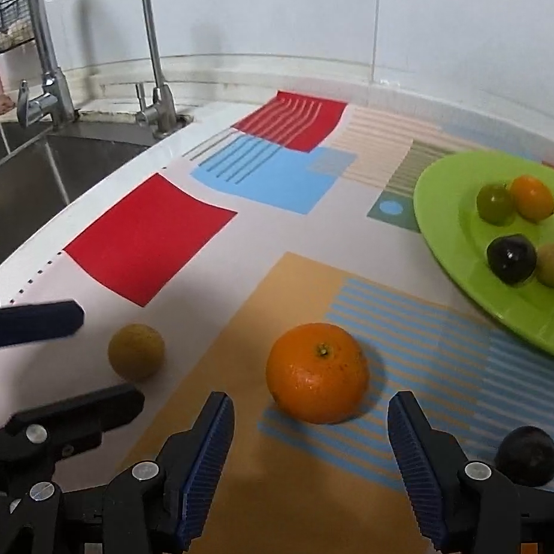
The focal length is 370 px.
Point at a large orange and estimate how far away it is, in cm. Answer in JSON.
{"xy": [317, 371], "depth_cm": 13.1}
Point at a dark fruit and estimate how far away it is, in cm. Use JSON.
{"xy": [526, 457], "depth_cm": 11.5}
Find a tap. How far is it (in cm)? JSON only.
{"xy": [160, 114], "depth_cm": 36.0}
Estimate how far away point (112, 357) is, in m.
0.150
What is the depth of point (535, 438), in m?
0.119
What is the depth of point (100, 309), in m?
0.187
